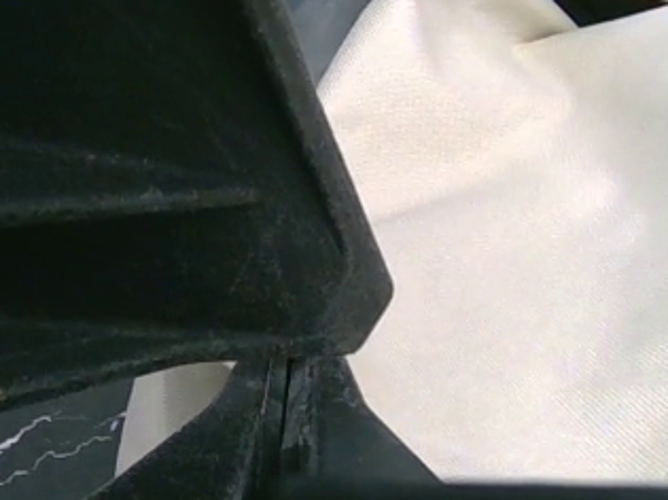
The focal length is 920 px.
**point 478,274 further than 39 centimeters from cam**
No.

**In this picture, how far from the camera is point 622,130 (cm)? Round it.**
29 centimeters.

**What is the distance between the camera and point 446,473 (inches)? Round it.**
8 inches.

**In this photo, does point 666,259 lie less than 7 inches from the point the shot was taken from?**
No.

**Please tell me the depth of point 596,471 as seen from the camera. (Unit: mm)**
202 millimeters.

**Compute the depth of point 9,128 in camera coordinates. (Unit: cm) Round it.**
8 centimeters.

